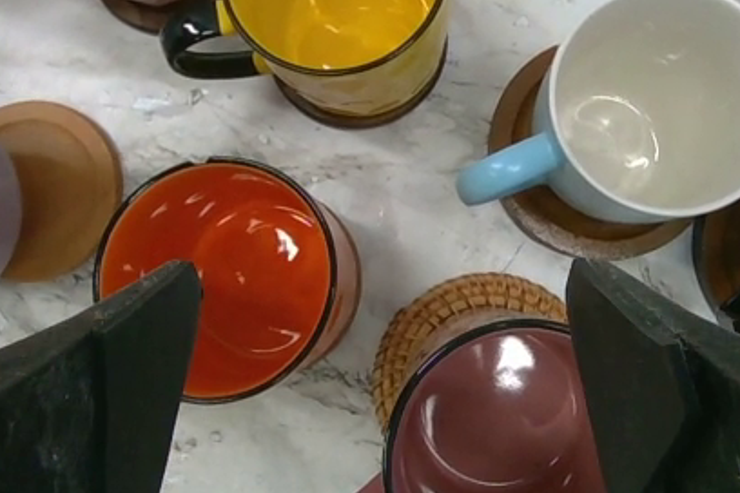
Along the line the hand is pointing, how far ahead of the fingertips does the maroon cup at (x=503, y=473) lie?
=> 0.8 inches.
How far ahead of the fingertips, along the approach axis, is the orange cup at (x=222, y=272)?
=> 3.9 inches.
How far apart sideways are the gripper tips and the maroon cup at (x=503, y=473), and in what direction?
=> 1.8 inches to the right.
How far across, left or right, is the orange cup at (x=222, y=272) from the jaws?
=> 3.2 inches to the left.
